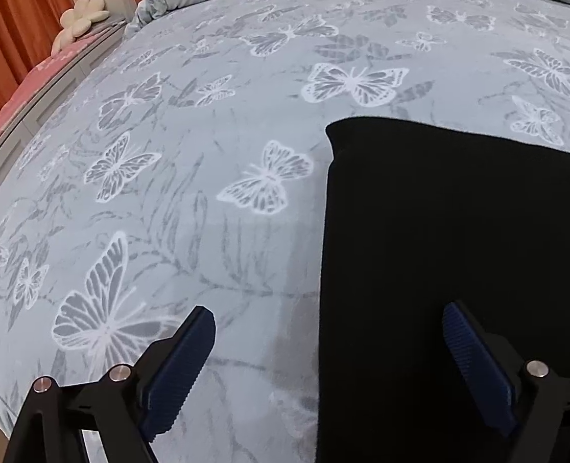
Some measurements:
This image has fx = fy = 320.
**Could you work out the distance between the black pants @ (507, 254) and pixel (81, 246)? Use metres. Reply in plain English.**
A string stretched from the black pants @ (507, 254) to pixel (81, 246) would measure 0.329 m.

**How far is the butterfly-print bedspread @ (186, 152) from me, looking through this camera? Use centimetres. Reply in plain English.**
The butterfly-print bedspread @ (186, 152) has a depth from the camera of 29.5 cm.

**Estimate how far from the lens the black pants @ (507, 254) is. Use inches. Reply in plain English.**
The black pants @ (507, 254) appears at a camera distance of 4.6 in.

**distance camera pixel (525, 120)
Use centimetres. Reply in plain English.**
The depth of pixel (525, 120) is 21.8 cm.

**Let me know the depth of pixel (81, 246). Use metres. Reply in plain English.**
Pixel (81, 246) sits 0.259 m from the camera.

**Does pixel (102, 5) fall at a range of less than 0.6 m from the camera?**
No.

